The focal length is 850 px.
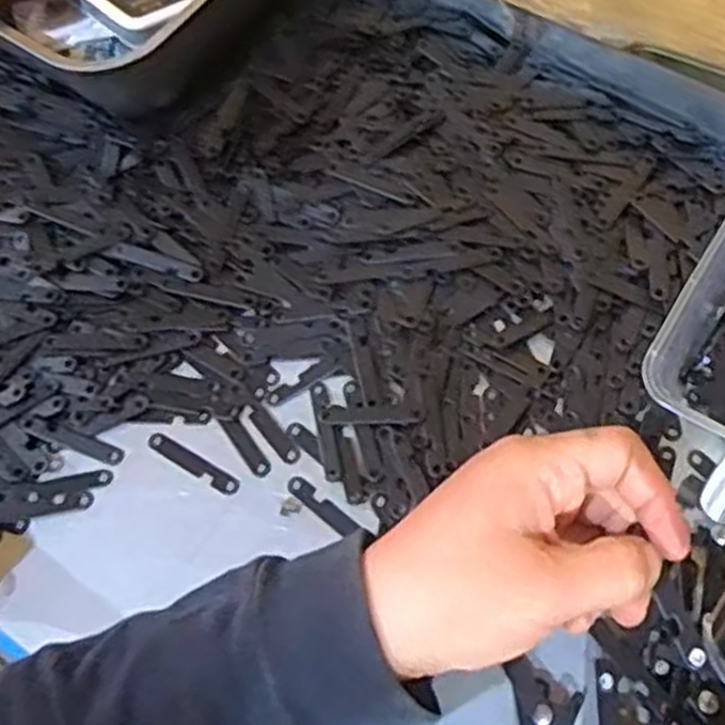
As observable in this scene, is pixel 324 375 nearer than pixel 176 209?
Yes

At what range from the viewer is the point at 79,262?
470mm

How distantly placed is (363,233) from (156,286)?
0.362 ft

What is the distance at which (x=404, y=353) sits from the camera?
0.41 m

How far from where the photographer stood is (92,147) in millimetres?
494

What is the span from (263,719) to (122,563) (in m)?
0.15

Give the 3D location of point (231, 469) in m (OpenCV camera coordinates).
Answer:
(-0.060, 0.050, 0.412)

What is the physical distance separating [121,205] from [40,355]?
0.294 ft

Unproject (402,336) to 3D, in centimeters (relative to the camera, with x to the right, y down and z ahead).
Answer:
(2.0, -1.3, 41.7)

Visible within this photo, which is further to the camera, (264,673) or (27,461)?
(27,461)

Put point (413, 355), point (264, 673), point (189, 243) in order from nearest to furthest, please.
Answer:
1. point (264, 673)
2. point (413, 355)
3. point (189, 243)

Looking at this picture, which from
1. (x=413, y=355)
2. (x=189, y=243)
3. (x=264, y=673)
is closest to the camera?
(x=264, y=673)

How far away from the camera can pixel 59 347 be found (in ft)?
1.49

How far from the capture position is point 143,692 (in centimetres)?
28.4

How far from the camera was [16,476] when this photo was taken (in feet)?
1.41

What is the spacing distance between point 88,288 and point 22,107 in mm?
136

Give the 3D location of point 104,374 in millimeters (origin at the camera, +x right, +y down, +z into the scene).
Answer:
(-125, 6, 443)

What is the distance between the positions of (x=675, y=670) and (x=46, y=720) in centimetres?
22.2

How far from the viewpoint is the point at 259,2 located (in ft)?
1.56

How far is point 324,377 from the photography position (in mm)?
420

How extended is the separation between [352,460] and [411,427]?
3.1 cm

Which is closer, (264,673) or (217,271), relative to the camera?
(264,673)

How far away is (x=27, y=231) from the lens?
1.582ft
